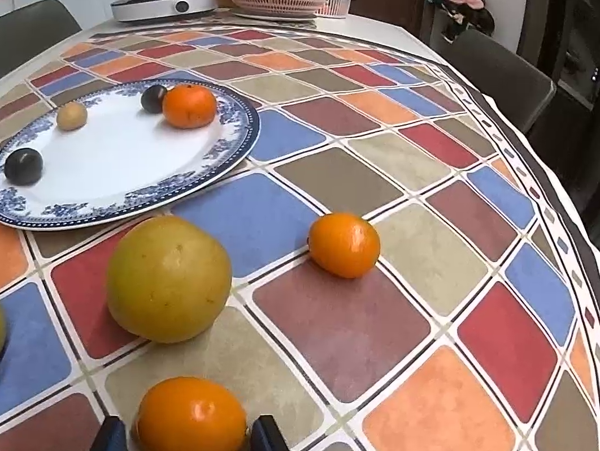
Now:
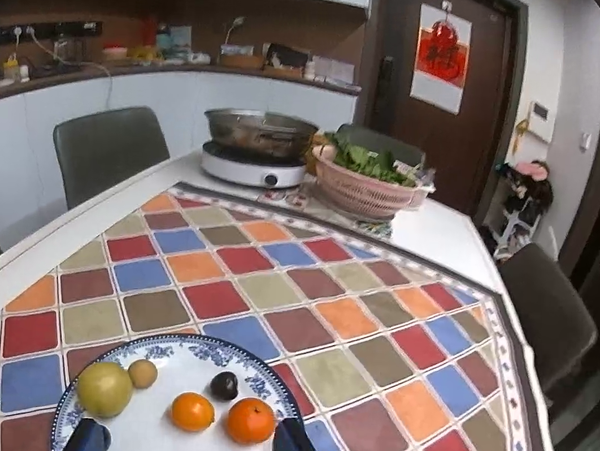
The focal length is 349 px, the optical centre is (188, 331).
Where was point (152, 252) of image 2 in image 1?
[75, 70]
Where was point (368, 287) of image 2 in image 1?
[297, 48]
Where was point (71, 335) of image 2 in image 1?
[3, 132]
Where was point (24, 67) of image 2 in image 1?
out of view
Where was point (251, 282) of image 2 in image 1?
[174, 58]
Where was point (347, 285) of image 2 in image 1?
[274, 48]
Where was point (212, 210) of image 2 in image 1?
[130, 38]
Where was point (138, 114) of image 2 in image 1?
[44, 6]
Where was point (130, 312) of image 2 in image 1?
[57, 100]
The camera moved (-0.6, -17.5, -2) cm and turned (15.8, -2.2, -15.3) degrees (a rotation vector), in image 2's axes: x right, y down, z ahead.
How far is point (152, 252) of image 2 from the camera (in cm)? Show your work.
Same point in image 1: (75, 70)
Lens distortion: too large to triangulate
Depth ≈ 50.6 cm
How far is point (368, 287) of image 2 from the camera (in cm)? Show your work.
Same point in image 1: (297, 48)
Lens distortion: too large to triangulate
Depth ≈ 46.5 cm
